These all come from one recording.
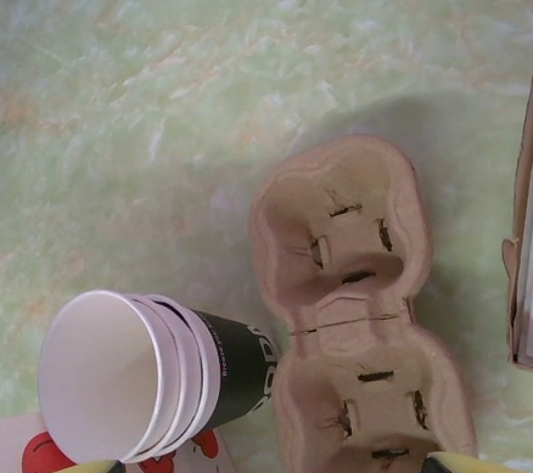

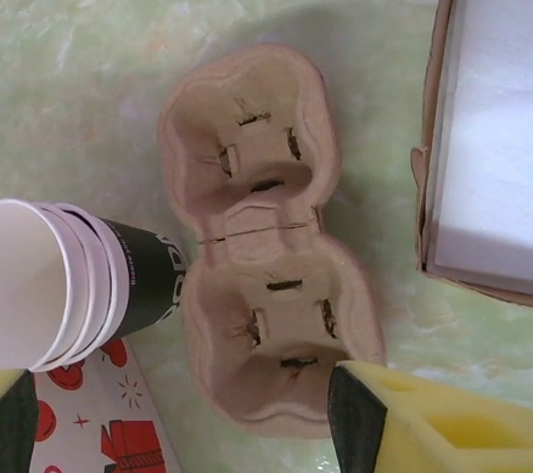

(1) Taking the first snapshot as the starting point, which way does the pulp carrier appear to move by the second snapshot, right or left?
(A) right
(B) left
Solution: (B)
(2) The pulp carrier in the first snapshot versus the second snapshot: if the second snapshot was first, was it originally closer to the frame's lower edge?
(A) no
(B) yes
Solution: (A)
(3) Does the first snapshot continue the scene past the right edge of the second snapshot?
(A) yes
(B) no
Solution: (B)
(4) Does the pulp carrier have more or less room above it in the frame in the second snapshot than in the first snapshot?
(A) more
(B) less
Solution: (B)
